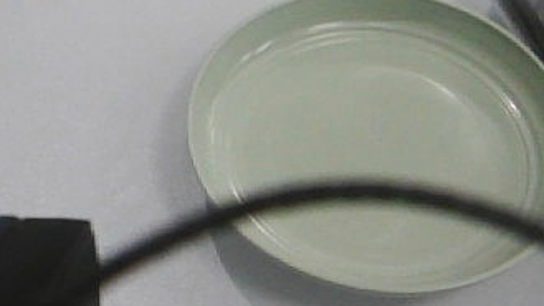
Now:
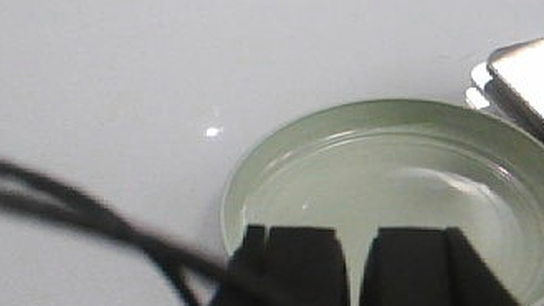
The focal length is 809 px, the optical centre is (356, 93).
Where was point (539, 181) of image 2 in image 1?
[536, 110]
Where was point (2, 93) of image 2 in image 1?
out of view
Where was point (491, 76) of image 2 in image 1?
out of view
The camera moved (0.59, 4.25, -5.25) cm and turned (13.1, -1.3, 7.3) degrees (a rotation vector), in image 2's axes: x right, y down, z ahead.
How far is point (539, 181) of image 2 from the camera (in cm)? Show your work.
In image 1: (536, 110)
Lens distortion: small
Without the rotation = (536, 110) rotated by (-13.1, 1.3, -7.3) degrees = (574, 274)
Parallax in y = 274 - 181 = 93 px
Pixels from centre = 274 - 93 = 181 px
Depth = (focal length * move down - pixels from centre * move ahead) / parallax = (809 * 4.25 - 181 * (-5.25)) / 93 = (3438.25 - (-950.25)) / 93 = 4388.5 / 93 = 47.2 cm
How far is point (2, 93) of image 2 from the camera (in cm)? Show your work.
In image 1: out of view, so can't triangulate
Depth by eye: about 60.0 cm
